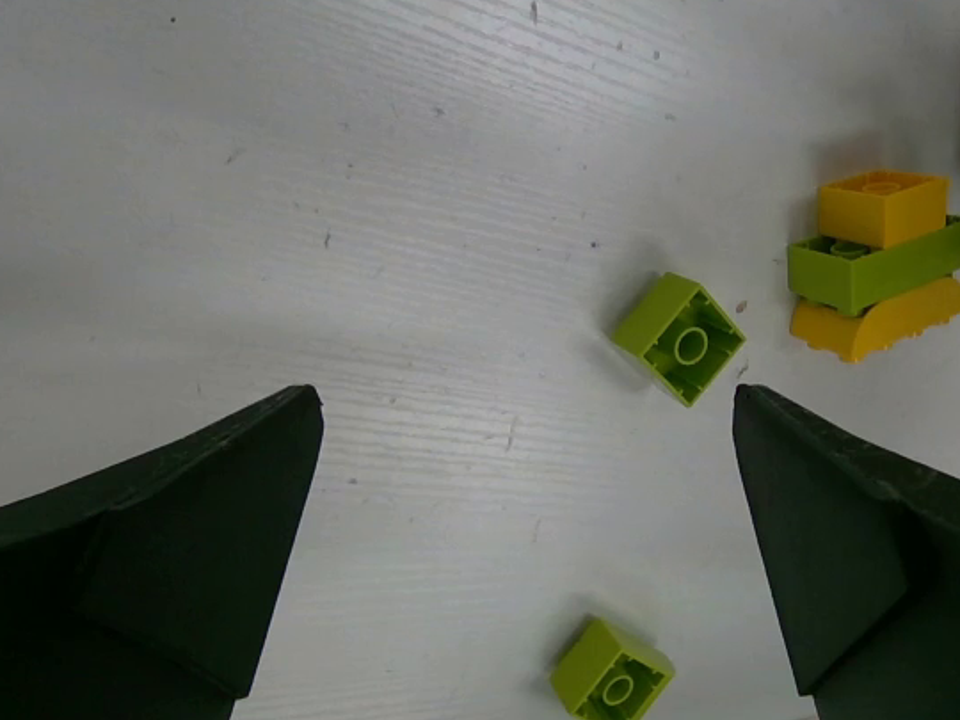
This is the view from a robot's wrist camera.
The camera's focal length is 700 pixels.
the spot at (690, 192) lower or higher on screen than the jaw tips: higher
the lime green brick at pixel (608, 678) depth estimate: 0.264 meters
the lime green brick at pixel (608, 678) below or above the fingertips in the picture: below
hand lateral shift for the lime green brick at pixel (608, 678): 0.029 meters to the right
